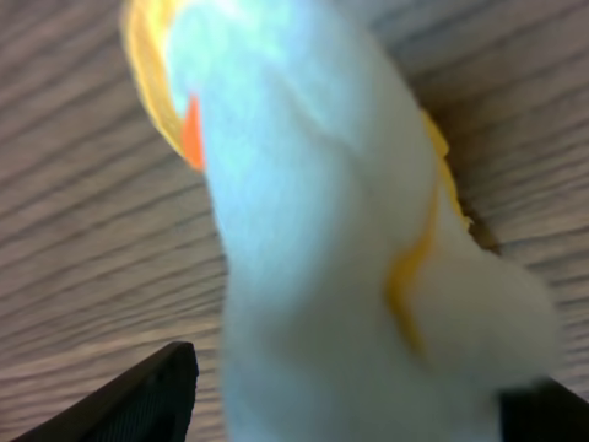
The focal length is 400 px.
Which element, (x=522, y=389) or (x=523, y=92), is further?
(x=523, y=92)

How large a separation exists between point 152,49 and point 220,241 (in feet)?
0.207

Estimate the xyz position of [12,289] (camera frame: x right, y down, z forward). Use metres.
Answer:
(-0.111, 0.027, 0.167)

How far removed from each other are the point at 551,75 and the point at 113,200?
5.70 inches

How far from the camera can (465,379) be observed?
0.292ft

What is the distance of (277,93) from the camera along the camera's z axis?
4.07 inches

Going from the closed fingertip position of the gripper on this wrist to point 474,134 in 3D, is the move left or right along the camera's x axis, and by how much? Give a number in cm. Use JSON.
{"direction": "right", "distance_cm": 4.6}

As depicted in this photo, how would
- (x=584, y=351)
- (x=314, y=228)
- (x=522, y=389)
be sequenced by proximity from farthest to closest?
1. (x=584, y=351)
2. (x=314, y=228)
3. (x=522, y=389)

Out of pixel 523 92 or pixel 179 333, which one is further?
pixel 179 333

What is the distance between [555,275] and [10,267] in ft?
0.654

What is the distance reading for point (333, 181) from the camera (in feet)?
0.322

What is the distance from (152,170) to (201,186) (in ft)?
0.057

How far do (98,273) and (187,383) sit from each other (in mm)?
80

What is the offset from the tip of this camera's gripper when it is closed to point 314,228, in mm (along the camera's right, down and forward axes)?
(-3, -33, 3)

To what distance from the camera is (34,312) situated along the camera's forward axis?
169 mm

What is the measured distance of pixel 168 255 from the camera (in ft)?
0.486

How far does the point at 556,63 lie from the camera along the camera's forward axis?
10.4cm

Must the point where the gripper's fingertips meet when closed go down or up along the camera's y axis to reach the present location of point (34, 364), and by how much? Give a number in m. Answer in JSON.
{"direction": "down", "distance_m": 0.026}

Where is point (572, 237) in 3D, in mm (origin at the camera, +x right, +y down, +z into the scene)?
(88, 5, 119)

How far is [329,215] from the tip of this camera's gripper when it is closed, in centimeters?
3.6

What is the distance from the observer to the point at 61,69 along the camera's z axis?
132 millimetres

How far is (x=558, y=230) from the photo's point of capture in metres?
0.119

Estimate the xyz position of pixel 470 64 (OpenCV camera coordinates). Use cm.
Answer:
(5.0, -4.5, 10.8)

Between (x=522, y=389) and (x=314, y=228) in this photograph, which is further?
(x=314, y=228)

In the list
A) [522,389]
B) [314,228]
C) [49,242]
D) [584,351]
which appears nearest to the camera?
[522,389]

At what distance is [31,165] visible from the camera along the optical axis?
14.6 centimetres
